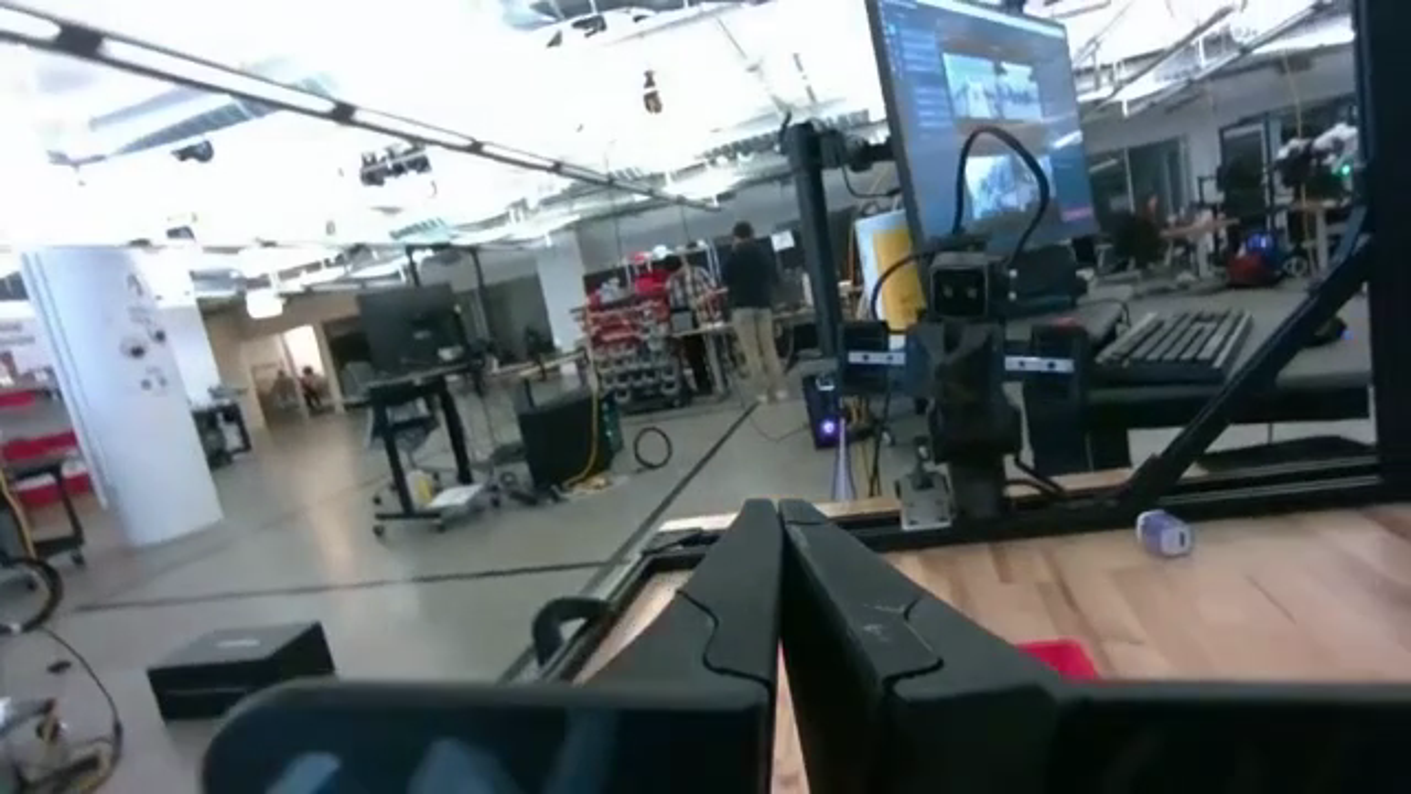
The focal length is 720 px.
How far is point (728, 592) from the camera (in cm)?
7.4
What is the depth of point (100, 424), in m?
4.374
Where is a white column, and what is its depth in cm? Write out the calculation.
Location: (91, 294)
Edge pixels: (76, 248), (175, 536)
Size in the image = sqrt((175 - 76)**2 + (536 - 248)**2) = 305 px
Actual size ~ 187.7 cm
Distance = focal length * actual size / size in the image = 720 * 187.7 / 305 = 443.1 cm
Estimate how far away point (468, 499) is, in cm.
418.6
